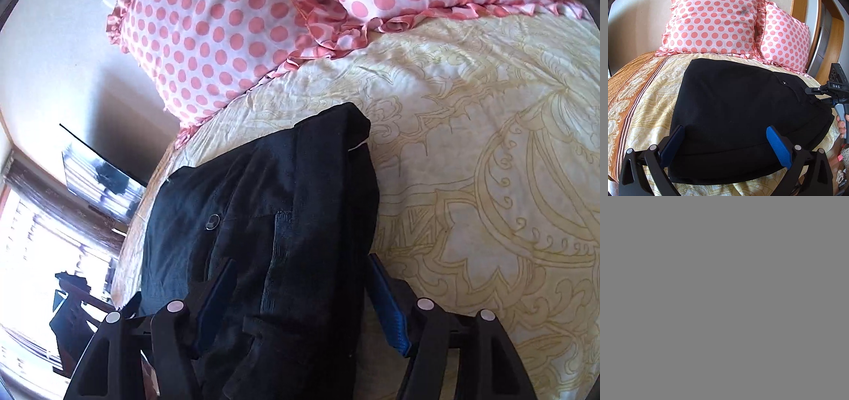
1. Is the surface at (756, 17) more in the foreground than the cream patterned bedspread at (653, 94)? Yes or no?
No
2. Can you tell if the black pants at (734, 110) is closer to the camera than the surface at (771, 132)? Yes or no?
No
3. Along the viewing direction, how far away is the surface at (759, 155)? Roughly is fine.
91 millimetres
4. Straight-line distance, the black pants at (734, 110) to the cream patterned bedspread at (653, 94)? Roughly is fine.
151 millimetres
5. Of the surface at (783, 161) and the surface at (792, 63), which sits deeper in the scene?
The surface at (792, 63)
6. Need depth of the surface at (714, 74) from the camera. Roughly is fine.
175 millimetres
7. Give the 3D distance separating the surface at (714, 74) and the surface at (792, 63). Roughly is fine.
517 millimetres
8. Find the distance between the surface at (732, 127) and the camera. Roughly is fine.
112 millimetres
